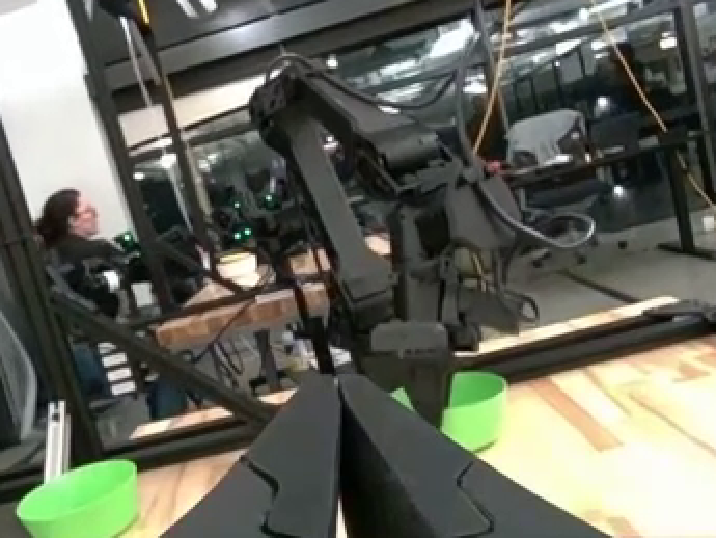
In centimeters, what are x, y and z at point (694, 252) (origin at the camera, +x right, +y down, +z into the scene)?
(180.9, -8.3, 388.6)

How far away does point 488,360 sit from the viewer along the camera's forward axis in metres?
0.810

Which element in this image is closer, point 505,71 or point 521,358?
point 521,358

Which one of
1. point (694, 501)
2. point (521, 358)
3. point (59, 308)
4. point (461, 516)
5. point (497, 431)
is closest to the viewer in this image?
point (461, 516)

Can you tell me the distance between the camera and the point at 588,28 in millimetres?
3833

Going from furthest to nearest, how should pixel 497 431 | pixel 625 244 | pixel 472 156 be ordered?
1. pixel 625 244
2. pixel 497 431
3. pixel 472 156

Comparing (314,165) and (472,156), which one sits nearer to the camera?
(472,156)

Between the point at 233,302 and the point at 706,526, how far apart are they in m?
1.449

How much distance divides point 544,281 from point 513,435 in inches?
137.00

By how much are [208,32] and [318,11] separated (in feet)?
1.964

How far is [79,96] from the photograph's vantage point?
11.184 feet

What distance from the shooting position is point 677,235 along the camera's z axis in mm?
3956

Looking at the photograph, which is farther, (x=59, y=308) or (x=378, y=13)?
(x=378, y=13)

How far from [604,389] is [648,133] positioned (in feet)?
11.703

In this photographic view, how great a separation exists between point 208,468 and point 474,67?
3.421 metres

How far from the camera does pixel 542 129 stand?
12.292ft

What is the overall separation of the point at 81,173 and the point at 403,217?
323.3 centimetres

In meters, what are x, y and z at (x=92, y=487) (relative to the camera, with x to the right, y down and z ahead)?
(-0.267, 0.219, 0.644)

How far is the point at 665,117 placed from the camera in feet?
12.784

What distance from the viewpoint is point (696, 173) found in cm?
391.5

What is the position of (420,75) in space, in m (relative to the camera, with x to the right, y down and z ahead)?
(0.321, -1.037, 3.759)

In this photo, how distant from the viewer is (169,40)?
11.793 ft

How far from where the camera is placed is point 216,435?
77.0 centimetres
